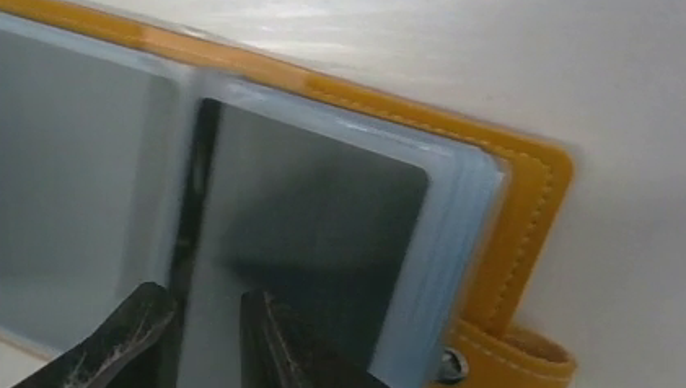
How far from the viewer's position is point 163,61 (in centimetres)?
16.4

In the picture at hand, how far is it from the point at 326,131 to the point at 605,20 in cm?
5.9

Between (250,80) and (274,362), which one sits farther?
(250,80)

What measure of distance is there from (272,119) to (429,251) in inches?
1.78

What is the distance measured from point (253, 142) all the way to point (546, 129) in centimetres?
6.3

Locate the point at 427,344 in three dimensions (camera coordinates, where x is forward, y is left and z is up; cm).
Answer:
(16.4, -1.8, -3.4)

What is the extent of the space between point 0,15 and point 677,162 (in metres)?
0.162

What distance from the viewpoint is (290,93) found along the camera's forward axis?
163 mm

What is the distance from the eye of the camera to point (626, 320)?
16.7 cm

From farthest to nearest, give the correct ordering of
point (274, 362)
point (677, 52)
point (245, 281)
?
point (245, 281), point (677, 52), point (274, 362)

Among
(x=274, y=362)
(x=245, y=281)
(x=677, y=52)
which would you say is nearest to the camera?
(x=274, y=362)

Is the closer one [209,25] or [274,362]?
[274,362]

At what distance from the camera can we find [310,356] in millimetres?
100

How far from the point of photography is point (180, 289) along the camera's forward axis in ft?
0.584

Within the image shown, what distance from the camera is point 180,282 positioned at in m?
0.178

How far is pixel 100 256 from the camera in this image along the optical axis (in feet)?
0.599

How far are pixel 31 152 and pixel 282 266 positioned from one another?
3.00 inches

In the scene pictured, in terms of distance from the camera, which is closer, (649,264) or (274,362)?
(274,362)

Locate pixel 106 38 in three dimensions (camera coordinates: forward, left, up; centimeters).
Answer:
(16.2, 5.7, 3.7)

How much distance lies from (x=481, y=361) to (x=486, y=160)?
46 millimetres

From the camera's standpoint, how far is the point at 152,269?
0.588ft

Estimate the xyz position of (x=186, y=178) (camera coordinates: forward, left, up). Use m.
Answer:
(0.170, 0.039, 0.004)

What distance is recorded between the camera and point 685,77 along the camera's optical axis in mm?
152
